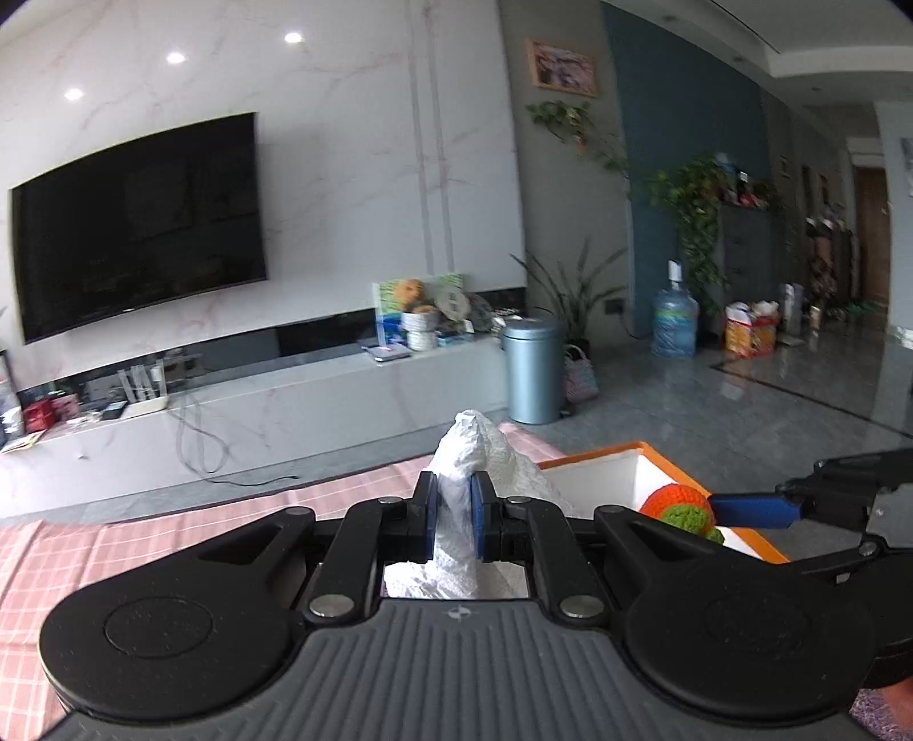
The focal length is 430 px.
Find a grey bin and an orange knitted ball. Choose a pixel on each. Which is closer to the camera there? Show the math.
Grey bin: at (534, 343), depth ≈ 159.5 cm
Orange knitted ball: at (670, 495), depth ≈ 18.6 cm
Comparison: 18.6 < 159.5
Closer: orange knitted ball
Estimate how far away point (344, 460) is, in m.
1.549
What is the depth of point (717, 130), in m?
2.352
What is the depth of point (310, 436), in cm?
154.5
